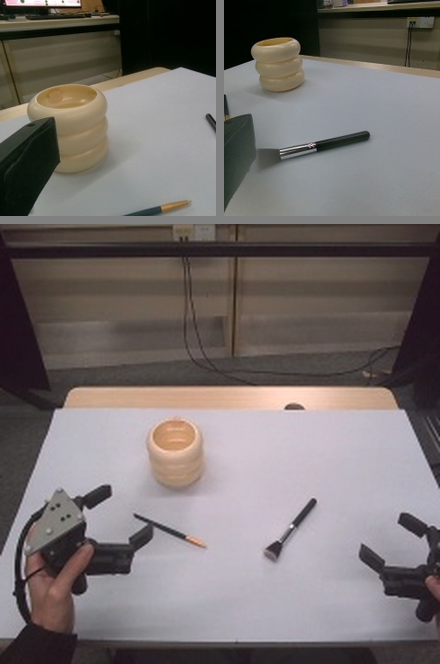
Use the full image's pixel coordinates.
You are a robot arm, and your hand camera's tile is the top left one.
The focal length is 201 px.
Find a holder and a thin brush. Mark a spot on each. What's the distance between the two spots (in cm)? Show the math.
Holder: at (68, 127), depth ≈ 23.6 cm
Thin brush: at (147, 211), depth ≈ 22.4 cm
Gap across the image ≈ 13.1 cm
Depth gap = 23.6 - 22.4 = 1.2 cm
Straight-line distance = sqrt(gap across the image^2 + depth gap^2) = sqrt(13.1^2 + 1.2^2) = 13.2 cm
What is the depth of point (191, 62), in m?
1.251
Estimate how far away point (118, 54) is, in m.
1.980
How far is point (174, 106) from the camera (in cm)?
45.8
